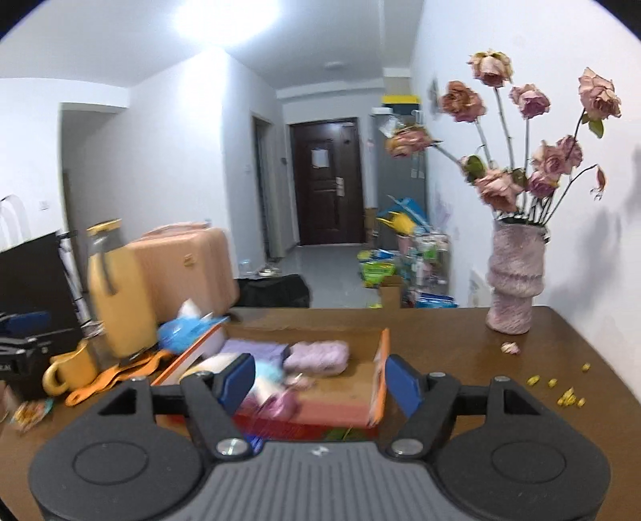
Which object, the pink towel near (319, 356) or the point at (120, 101), has more distance to the camera?
=> point at (120, 101)
Along the viewing direction, how far away is the point at (458, 262), in feet?
=> 6.0
In this picture, how far from the camera is the point at (279, 57), in feet?
=> 9.1
Depth reading at the point at (317, 145), in feet?
=> 14.7
